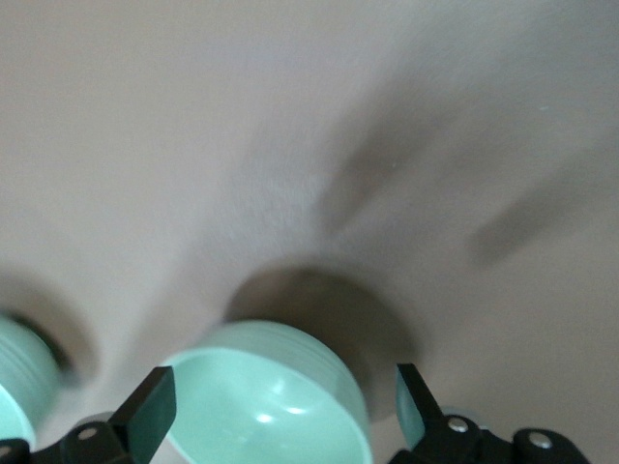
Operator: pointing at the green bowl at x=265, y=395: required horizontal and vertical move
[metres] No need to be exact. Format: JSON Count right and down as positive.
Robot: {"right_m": -0.02, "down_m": 0.06}
